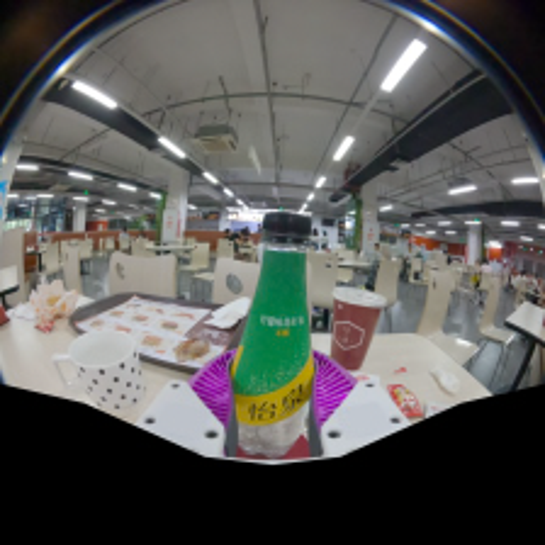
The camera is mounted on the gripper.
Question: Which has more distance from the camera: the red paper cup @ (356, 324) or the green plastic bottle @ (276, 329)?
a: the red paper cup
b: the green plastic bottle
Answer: a

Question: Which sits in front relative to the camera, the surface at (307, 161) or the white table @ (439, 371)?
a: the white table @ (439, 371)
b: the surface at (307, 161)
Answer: a

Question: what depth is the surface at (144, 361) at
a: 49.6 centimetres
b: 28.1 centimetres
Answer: b

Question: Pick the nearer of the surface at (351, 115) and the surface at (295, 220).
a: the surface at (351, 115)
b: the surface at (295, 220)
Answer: b

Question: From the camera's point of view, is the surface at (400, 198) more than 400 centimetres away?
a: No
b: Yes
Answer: b

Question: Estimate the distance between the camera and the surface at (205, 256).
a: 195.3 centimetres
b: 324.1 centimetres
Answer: b

